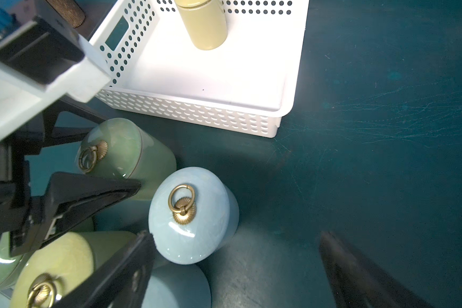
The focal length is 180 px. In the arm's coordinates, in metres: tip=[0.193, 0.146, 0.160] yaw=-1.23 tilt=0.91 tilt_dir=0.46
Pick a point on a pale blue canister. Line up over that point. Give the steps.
Pale blue canister: at (194, 215)
Where the gripper would land: (252, 239)
Error right in the image ~ -0.047 m
Error up in the image ~ 0.020 m
Image right, in the arm's axes = (cos(yaw), sin(yaw)) = (cos(-1.23), sin(-1.23)) = (0.334, -0.942)
Image up, in the arm's axes = (-sin(yaw), cos(yaw)) = (0.942, 0.334)
Move = error right * image right + error up * image up = -0.047 * (0.334, -0.942) + 0.020 * (0.942, 0.334) = (0.003, 0.051) m
Target = tip + move = (0.193, 0.146) + (0.003, 0.051) = (0.196, 0.197) m
Distance to move = sqrt(0.003**2 + 0.051**2) = 0.051 m
Lined up before moving (within 0.02 m)? 0.051 >= 0.02, so no
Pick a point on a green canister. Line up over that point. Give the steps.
Green canister: at (127, 149)
Where the gripper would land: (252, 239)
Error right in the image ~ -0.124 m
Error up in the image ~ 0.081 m
Image right, in the arm's axes = (cos(yaw), sin(yaw)) = (cos(-1.23), sin(-1.23)) = (0.334, -0.942)
Image up, in the arm's axes = (-sin(yaw), cos(yaw)) = (0.942, 0.334)
Move = error right * image right + error up * image up = -0.124 * (0.334, -0.942) + 0.081 * (0.942, 0.334) = (0.035, 0.144) m
Target = tip + move = (0.193, 0.146) + (0.035, 0.144) = (0.228, 0.290) m
Distance to move = sqrt(0.035**2 + 0.144**2) = 0.148 m
Lined up before moving (within 0.02 m)? 0.148 >= 0.02, so no
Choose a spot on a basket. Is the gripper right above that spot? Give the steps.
Basket: at (188, 114)
Where the gripper would land: (252, 239)
Error right in the image ~ -0.087 m
Error up in the image ~ 0.160 m
Image right, in the arm's axes = (cos(yaw), sin(yaw)) = (cos(-1.23), sin(-1.23)) = (0.334, -0.942)
Image up, in the arm's axes = (-sin(yaw), cos(yaw)) = (0.942, 0.334)
Move = error right * image right + error up * image up = -0.087 * (0.334, -0.942) + 0.160 * (0.942, 0.334) = (0.122, 0.135) m
Target = tip + move = (0.193, 0.146) + (0.122, 0.135) = (0.315, 0.281) m
Distance to move = sqrt(0.122**2 + 0.135**2) = 0.182 m
Lined up (within 0.02 m)? 0.182 >= 0.02, so no
